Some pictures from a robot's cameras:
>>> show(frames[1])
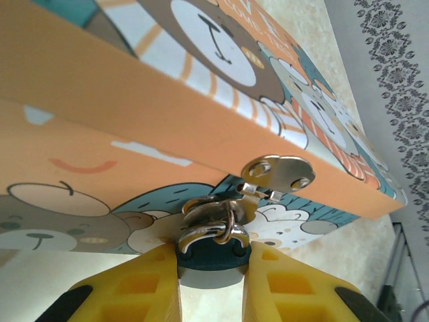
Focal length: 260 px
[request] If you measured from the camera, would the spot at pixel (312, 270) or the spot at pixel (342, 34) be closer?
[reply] spot at pixel (312, 270)
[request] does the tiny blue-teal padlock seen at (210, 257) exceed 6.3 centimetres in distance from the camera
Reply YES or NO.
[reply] YES
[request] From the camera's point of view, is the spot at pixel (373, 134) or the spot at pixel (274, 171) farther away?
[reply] spot at pixel (373, 134)
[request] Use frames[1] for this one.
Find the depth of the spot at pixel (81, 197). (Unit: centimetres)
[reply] 6.1
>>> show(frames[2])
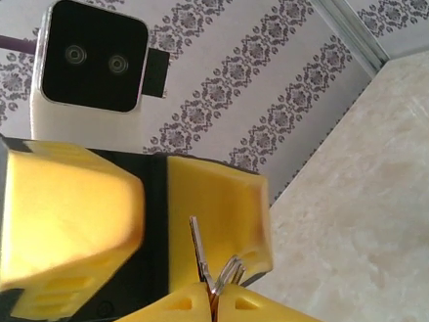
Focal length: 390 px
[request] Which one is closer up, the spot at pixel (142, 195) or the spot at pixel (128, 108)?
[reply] spot at pixel (142, 195)
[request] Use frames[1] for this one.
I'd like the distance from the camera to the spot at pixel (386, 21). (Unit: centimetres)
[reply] 52.2
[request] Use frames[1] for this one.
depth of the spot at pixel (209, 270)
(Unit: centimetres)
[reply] 7.8
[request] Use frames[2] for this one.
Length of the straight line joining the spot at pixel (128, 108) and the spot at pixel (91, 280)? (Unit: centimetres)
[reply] 9.5
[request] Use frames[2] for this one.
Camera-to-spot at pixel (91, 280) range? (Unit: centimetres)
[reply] 9.7
